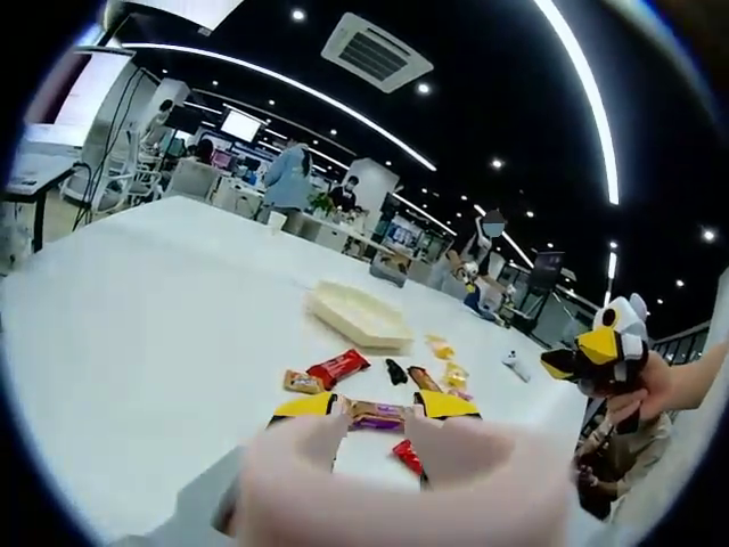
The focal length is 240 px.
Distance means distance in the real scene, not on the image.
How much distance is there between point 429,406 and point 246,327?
26.4 cm

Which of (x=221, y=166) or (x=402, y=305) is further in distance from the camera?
(x=221, y=166)

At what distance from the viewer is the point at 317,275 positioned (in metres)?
0.640

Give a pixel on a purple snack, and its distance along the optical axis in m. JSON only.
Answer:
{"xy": [377, 414], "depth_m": 0.214}

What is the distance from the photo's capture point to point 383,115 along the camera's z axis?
3.166 m

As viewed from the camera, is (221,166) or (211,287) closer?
(211,287)

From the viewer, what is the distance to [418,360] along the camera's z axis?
420mm

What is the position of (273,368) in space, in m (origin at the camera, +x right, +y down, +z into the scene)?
(-0.107, 0.095, 0.233)

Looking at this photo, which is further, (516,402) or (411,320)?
(411,320)

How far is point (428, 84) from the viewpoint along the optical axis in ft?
6.542

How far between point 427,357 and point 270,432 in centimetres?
43.0

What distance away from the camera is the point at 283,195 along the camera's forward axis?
6.864 ft

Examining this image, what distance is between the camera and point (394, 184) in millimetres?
5583

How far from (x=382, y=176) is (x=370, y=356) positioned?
19.083 feet

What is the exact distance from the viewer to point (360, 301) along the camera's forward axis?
54.4cm

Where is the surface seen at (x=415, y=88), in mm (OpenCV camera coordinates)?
(510, -2294, 2162)

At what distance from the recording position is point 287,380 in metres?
0.221

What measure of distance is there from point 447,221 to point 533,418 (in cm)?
571.8

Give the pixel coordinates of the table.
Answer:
(137,308)
